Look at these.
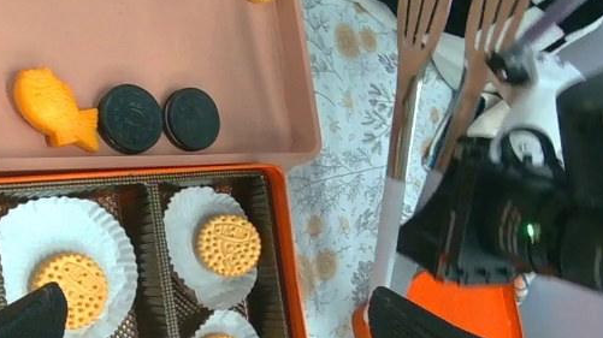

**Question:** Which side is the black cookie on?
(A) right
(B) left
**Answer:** B

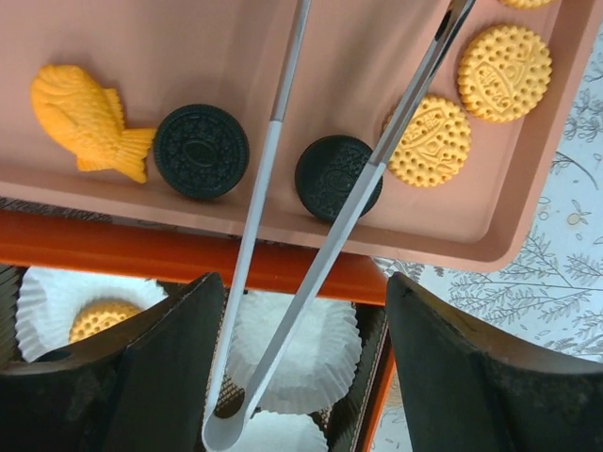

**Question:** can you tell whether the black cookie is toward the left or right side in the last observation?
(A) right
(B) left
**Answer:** B

